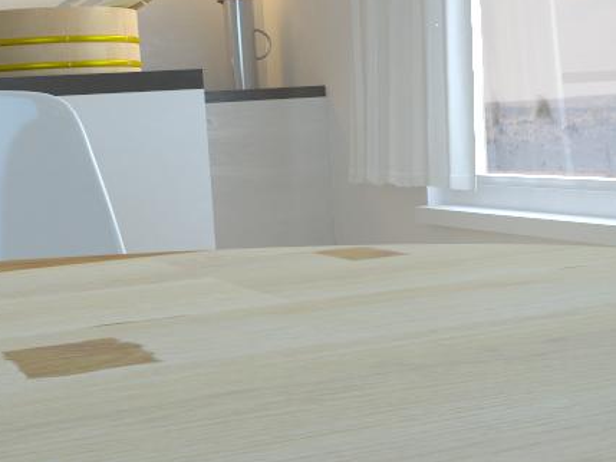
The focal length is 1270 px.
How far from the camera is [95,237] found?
1614mm

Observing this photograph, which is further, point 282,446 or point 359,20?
point 359,20

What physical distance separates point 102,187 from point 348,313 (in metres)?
0.93

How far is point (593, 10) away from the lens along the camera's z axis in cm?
320

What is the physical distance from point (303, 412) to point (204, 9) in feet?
15.2

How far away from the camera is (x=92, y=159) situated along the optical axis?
1634 millimetres

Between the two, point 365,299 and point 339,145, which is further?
point 339,145

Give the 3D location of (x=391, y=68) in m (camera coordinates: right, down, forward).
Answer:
(0.25, -0.48, 3.78)

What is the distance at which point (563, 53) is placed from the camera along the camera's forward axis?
3342mm

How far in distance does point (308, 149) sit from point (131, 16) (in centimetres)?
197

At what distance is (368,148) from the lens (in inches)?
157

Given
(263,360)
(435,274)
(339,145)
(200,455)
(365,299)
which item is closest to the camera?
(200,455)

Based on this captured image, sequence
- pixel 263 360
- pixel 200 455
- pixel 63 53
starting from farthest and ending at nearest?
pixel 63 53, pixel 263 360, pixel 200 455

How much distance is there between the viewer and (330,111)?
15.0 ft

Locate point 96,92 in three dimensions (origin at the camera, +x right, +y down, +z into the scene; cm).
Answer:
(-41, -27, 249)

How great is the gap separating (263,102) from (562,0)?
1.46 meters

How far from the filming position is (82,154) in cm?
164

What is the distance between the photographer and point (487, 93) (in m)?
3.73

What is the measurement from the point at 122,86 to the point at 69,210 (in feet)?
3.00

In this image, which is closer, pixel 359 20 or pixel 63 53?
pixel 63 53

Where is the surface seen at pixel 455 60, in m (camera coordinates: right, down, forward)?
(0.41, -0.48, 3.55)

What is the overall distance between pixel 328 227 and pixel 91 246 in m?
3.05

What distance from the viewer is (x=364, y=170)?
417 cm
